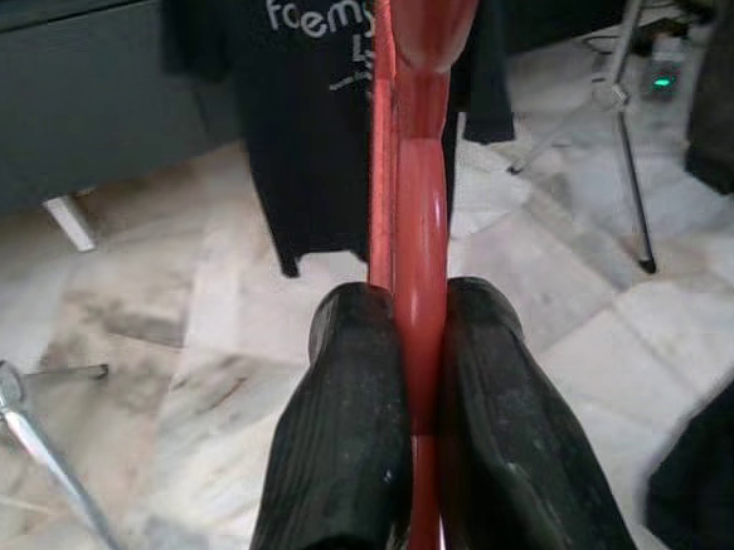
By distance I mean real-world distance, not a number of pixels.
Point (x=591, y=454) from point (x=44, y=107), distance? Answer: 108.3 cm
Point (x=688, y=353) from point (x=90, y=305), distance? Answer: 119.6 cm
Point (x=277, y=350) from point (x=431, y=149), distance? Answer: 92.9 cm
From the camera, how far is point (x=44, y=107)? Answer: 90.5 cm
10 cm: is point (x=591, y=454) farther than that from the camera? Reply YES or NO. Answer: NO
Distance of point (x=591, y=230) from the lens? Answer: 110.2 cm
